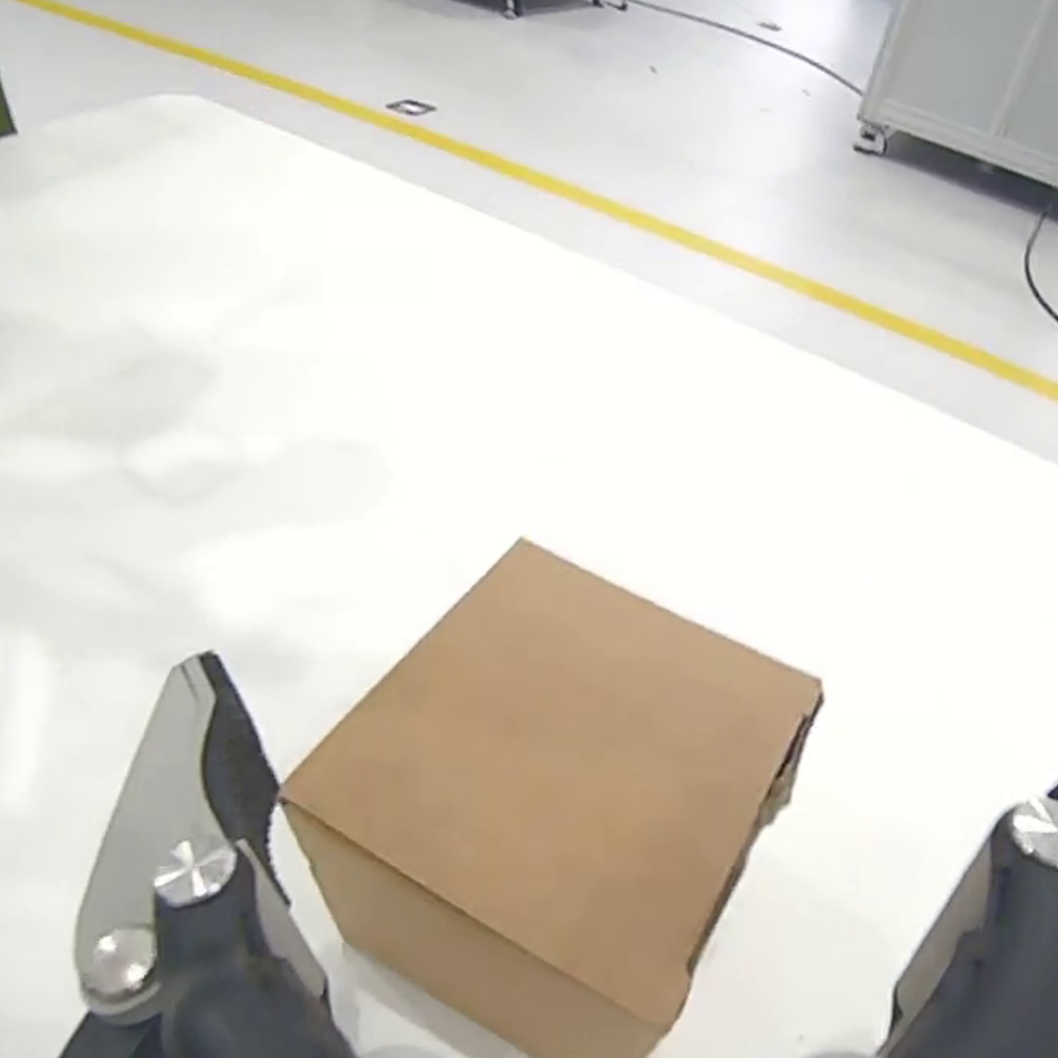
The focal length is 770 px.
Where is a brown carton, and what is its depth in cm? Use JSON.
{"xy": [534, 814], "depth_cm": 13.7}
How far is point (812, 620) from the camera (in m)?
0.29
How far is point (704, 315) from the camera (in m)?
0.42
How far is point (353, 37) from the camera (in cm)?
276.6
